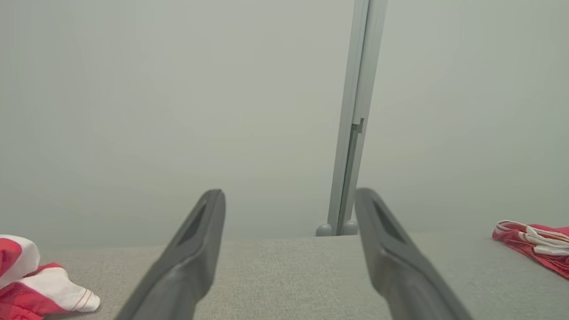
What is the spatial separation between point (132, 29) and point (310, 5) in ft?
1.109

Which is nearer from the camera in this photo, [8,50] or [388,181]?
[8,50]

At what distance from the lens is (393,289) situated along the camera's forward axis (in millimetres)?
75

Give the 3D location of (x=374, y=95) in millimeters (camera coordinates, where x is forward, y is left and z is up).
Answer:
(743, -203, 145)

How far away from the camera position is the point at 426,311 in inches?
2.51

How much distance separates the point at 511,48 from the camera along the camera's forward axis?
758 mm

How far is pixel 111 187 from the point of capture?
2.248ft

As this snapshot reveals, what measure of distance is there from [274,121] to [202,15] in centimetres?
24.8

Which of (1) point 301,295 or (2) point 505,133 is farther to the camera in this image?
(2) point 505,133

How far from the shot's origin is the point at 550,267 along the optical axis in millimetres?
434

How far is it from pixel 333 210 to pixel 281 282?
0.454 m

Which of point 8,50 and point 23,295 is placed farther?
point 8,50

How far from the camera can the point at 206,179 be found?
71.9cm

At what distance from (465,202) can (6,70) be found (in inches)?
41.84

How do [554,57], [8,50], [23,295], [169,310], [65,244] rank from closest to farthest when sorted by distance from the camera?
[169,310], [23,295], [8,50], [65,244], [554,57]

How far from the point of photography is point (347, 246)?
0.475m

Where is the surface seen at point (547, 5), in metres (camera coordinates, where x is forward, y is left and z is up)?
(0.736, -0.622, 0.366)

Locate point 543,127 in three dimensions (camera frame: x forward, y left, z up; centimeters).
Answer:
(84.6, -68.9, 8.5)

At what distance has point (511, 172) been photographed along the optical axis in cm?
87.6

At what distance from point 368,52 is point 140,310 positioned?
721mm

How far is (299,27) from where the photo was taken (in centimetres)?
65.7

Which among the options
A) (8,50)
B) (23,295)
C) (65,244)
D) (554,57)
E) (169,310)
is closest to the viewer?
(169,310)

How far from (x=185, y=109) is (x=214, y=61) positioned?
0.365ft
